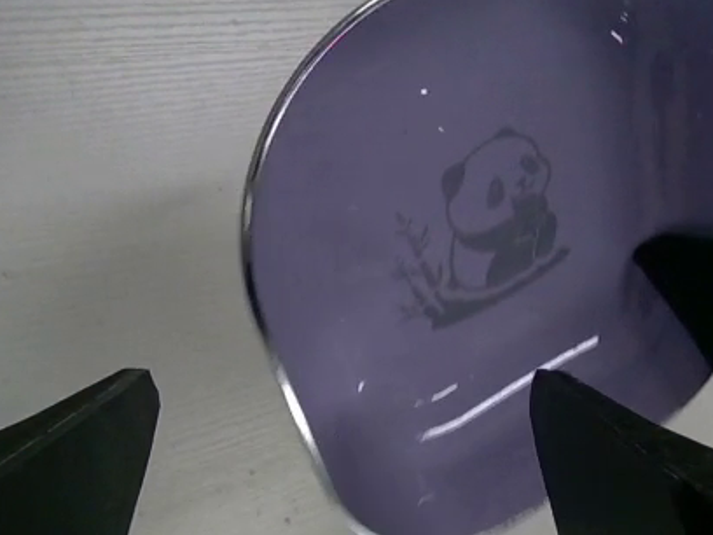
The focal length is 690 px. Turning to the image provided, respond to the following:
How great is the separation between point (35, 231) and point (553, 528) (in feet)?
1.159

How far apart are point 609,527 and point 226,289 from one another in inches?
9.49

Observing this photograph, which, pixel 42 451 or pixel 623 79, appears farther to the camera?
pixel 623 79

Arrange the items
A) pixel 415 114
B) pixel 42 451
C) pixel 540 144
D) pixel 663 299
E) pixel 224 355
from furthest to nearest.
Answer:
pixel 224 355 > pixel 663 299 > pixel 540 144 > pixel 415 114 > pixel 42 451

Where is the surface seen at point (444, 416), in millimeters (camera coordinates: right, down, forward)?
(26, 44, 198)

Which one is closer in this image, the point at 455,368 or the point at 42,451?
the point at 42,451

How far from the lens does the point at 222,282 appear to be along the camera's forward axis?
1.043 ft

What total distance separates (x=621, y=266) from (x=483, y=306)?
0.166 ft

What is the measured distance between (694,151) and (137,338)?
0.230 m

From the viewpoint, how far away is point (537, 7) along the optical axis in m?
0.173

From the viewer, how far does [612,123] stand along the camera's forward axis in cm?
19.6

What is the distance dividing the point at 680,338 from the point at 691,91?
7.7 cm

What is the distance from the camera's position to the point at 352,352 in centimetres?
17.9

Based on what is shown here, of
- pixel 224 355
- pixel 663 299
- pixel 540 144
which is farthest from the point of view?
pixel 224 355

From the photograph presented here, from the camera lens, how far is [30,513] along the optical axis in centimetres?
9.4

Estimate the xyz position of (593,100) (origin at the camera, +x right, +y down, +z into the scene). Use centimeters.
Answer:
(6.6, -4.6, 19.1)

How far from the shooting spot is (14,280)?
27.7cm

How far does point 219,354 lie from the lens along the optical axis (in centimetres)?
31.9

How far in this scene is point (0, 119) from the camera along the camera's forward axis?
271 mm

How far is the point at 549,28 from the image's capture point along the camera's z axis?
17.7cm

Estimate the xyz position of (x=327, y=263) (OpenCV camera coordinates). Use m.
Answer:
(-0.007, -0.001, 0.169)

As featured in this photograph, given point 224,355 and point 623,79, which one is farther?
point 224,355

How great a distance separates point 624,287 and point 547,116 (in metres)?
0.065
